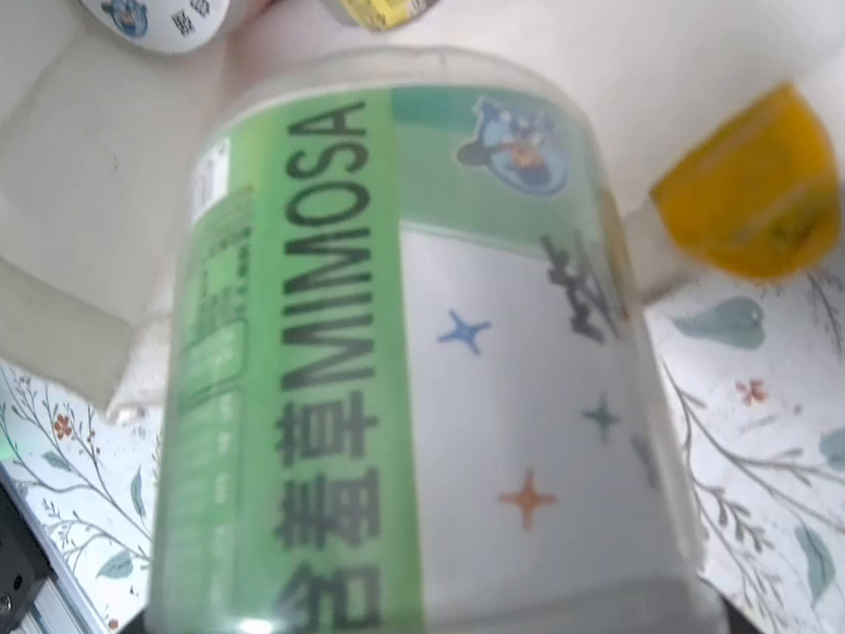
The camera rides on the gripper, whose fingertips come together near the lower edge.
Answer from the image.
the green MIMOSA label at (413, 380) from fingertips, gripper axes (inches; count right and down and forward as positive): -0.2, -2.0, -0.3
